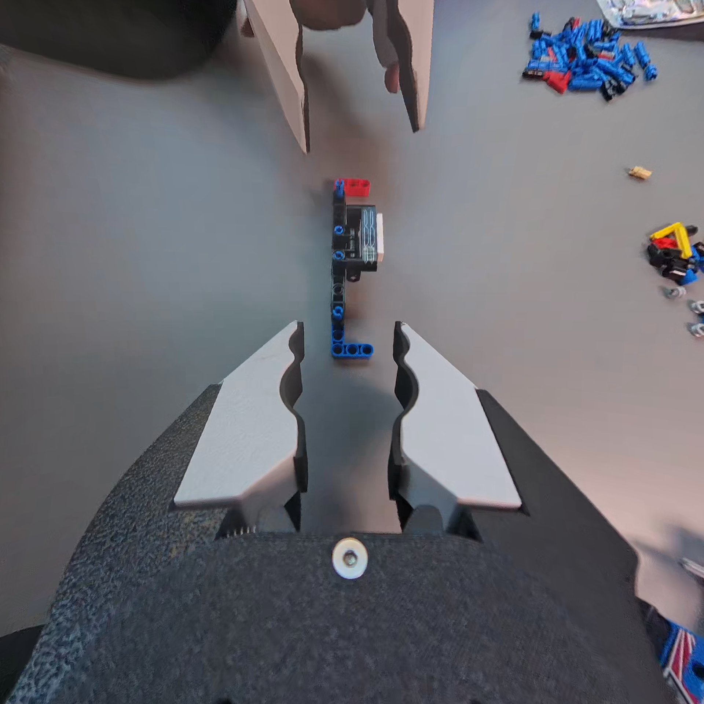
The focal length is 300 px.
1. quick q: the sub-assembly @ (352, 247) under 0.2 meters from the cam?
Yes.
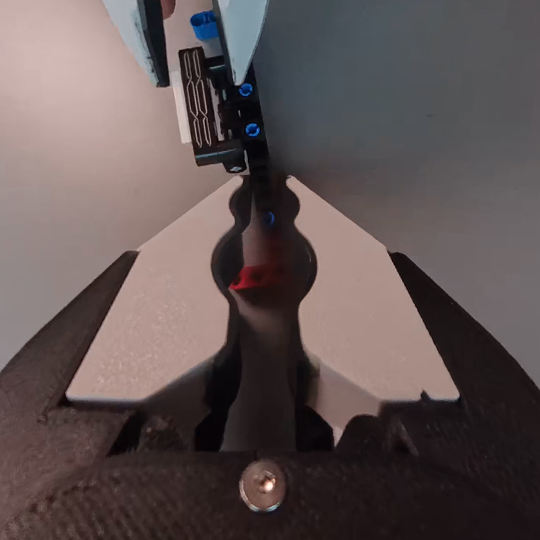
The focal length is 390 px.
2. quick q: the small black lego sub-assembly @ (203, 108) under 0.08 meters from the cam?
No.
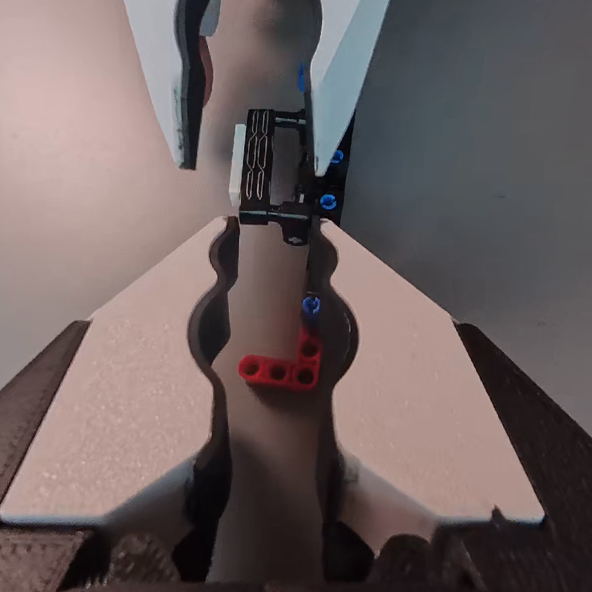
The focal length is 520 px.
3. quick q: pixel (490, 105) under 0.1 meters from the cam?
No.
